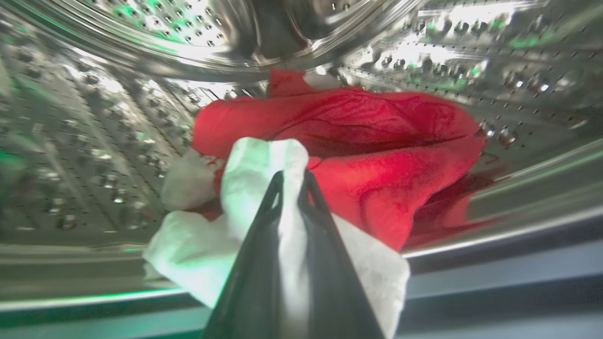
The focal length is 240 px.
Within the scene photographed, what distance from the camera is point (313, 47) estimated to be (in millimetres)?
346

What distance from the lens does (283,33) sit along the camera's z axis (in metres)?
0.325

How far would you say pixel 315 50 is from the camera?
0.349 m

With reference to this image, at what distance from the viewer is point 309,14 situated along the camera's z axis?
12.03 inches
